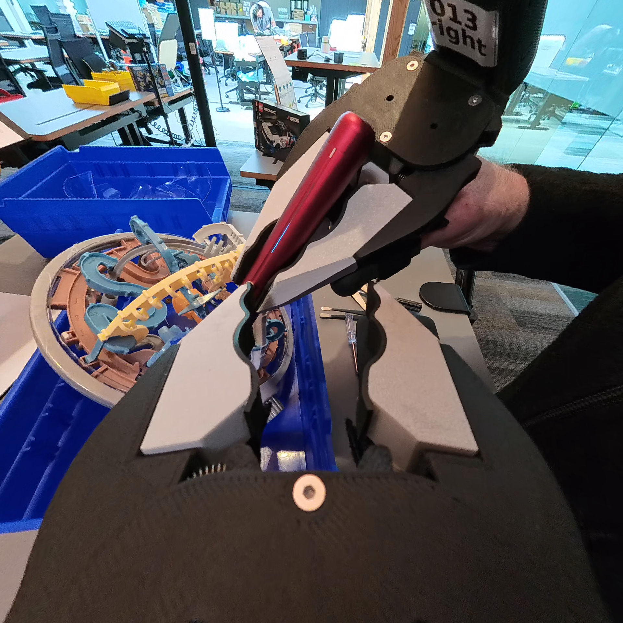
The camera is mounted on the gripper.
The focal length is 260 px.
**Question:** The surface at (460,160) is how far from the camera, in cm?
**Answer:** The camera is 12.5 centimetres from the surface at (460,160).

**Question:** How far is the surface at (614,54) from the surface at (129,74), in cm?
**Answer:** It's about 377.7 centimetres.

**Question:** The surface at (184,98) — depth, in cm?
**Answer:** About 276.6 centimetres.

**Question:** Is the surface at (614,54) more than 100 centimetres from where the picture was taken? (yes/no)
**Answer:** Yes

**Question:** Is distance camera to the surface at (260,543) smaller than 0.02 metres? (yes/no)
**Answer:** No

